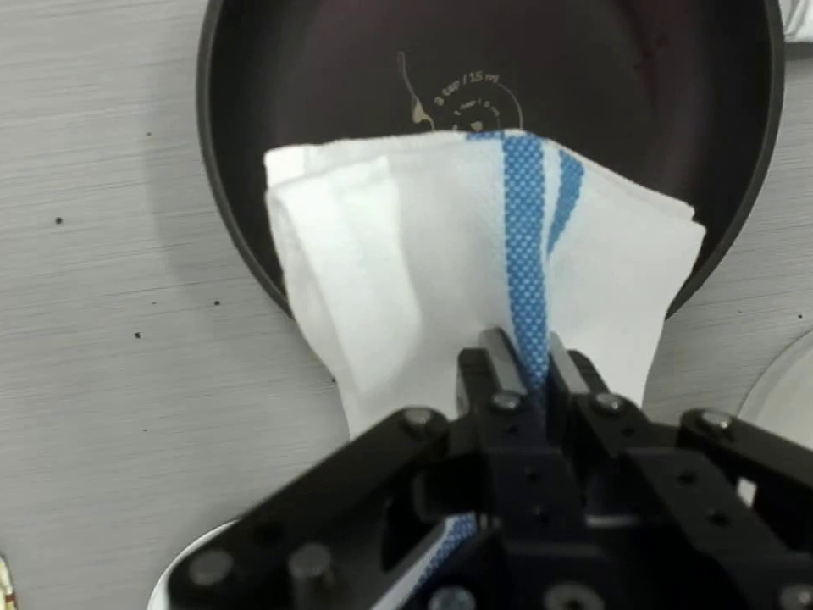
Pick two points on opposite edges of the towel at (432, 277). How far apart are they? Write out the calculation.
Real size ≈ 12.3 cm
Endpoints: (288, 296), (700, 244)
Size in pixels = √((700 − 288)² + (296 − 244)²) = 415 px
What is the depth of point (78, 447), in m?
0.42
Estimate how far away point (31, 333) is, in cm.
39.8
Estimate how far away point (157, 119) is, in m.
0.37
